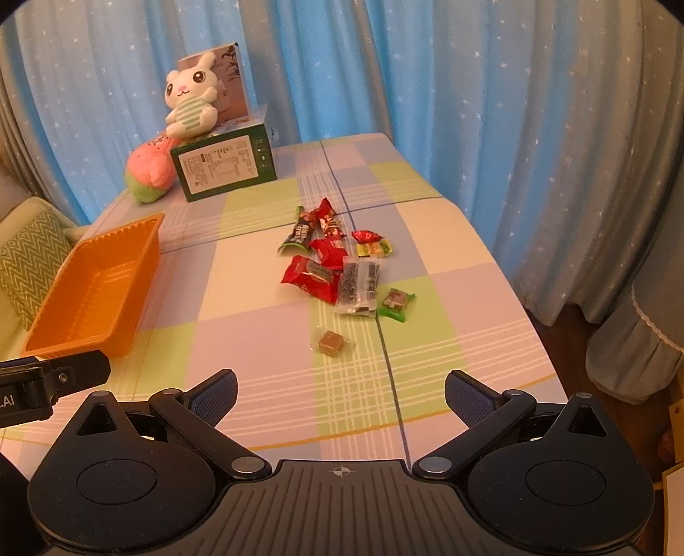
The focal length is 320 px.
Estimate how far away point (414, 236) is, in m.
0.444
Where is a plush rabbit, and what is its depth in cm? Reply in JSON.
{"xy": [191, 89], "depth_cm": 49.3}
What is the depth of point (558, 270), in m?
1.006
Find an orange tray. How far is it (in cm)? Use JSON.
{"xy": [93, 303], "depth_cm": 42.7}
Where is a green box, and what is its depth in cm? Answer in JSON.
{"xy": [226, 159], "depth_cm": 57.2}
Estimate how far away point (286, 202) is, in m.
0.548
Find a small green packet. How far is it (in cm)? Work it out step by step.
Position in the image: (393, 307)
Edge pixels: (391, 317), (400, 290)
Apparent size = √((400 − 391)² + (317 − 290)²) = 28 px
Actual size ≈ 3.2 cm
Depth = focal length × actual size / apparent size = 320 × 3.2 / 28 = 36.6 cm
